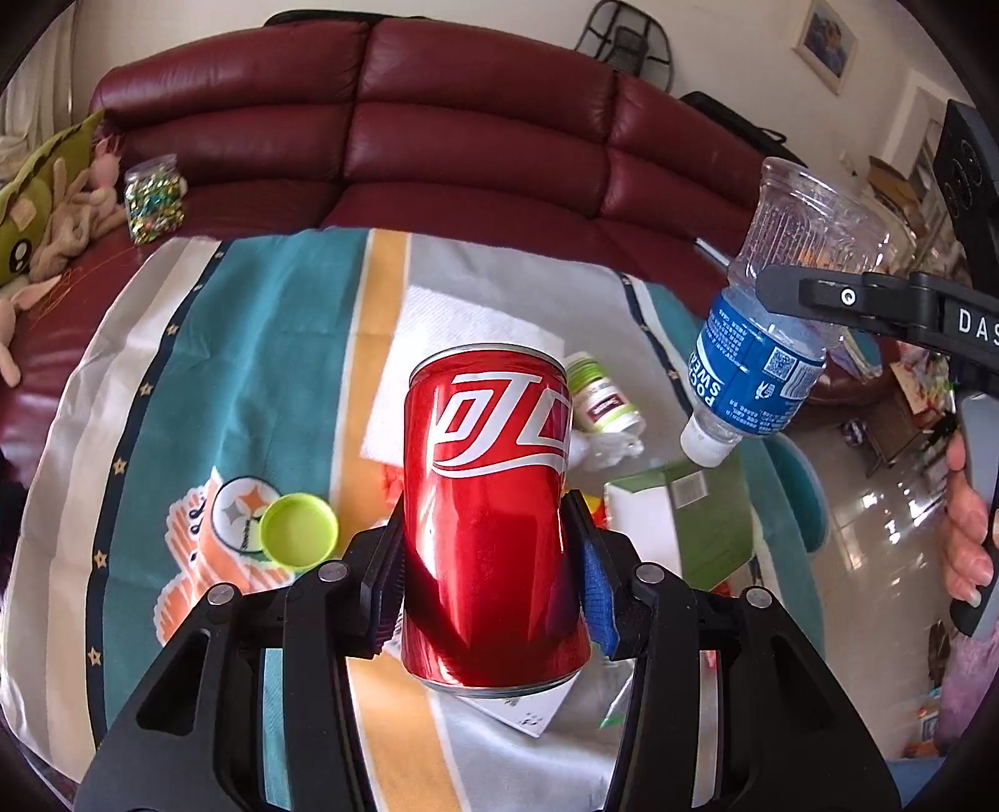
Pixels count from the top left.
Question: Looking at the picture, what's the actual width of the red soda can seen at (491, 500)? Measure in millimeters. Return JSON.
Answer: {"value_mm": 41}

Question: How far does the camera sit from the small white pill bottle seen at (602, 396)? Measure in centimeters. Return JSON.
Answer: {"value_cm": 32.9}

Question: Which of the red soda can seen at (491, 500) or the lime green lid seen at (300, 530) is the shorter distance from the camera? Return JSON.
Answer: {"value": "red soda can"}

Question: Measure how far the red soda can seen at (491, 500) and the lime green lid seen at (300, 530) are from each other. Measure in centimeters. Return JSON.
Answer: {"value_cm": 21.6}

